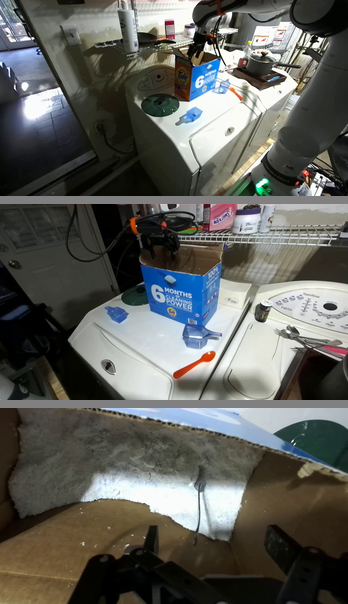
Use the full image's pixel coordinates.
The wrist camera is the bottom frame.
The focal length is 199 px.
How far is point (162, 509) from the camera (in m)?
0.32
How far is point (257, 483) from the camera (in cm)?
24.1
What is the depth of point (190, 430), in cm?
12.4
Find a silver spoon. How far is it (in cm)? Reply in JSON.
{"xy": [199, 506], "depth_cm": 30.4}
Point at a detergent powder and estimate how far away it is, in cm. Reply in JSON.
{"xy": [163, 489], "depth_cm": 31.8}
